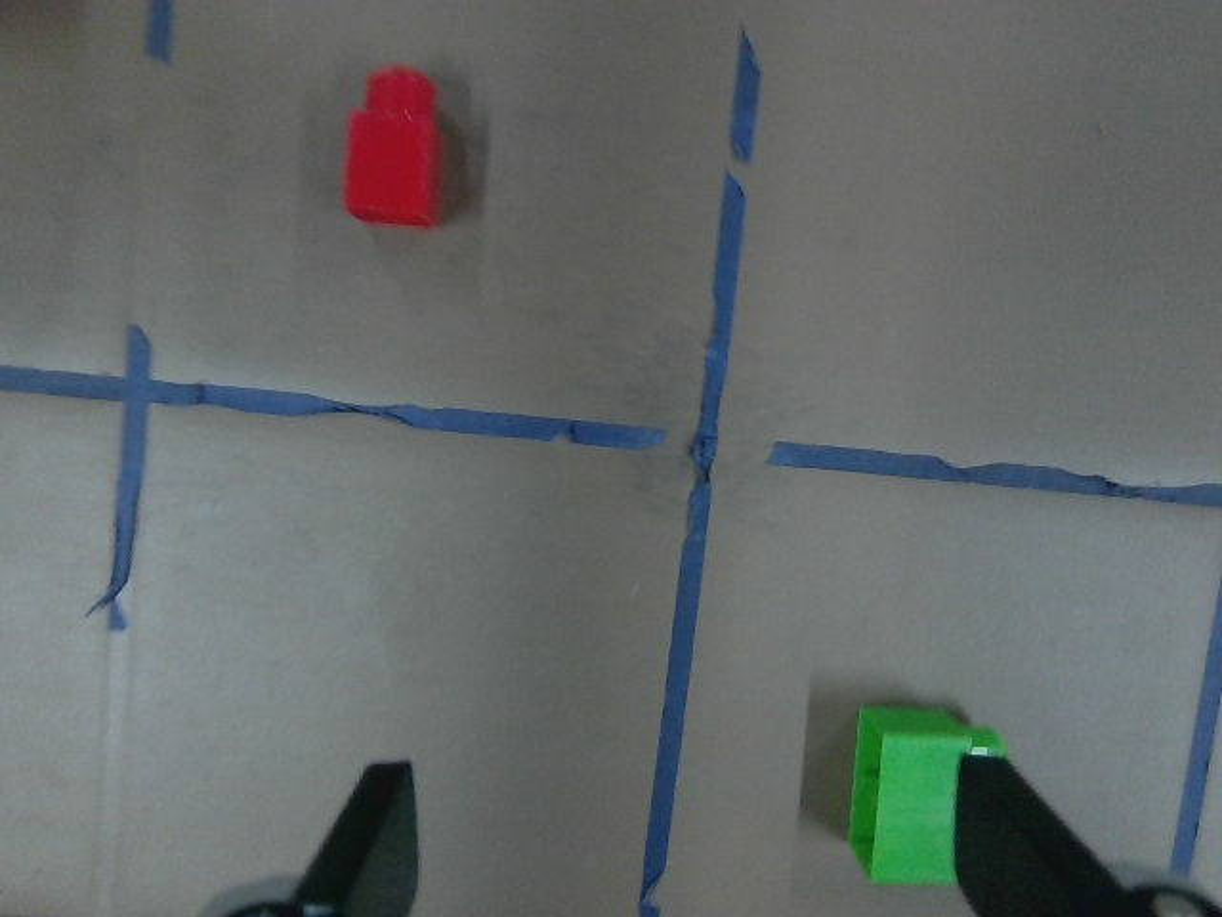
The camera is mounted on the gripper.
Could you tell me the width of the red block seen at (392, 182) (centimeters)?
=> It measures about 3.4 cm.
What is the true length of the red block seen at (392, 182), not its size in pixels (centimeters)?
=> Roughly 5.9 cm.
